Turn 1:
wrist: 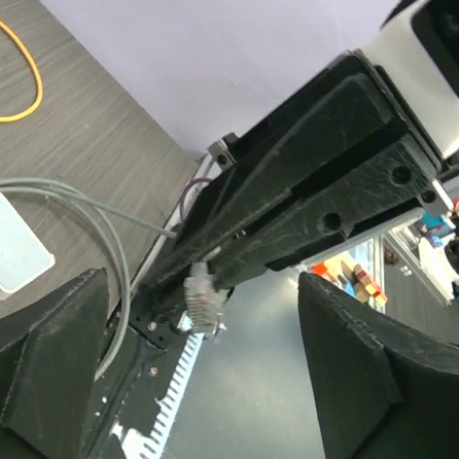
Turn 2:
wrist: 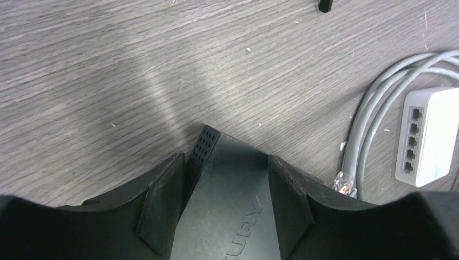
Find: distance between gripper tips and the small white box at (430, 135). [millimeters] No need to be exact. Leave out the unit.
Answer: 230
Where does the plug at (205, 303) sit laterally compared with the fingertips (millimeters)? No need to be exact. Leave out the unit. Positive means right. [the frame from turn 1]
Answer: 1
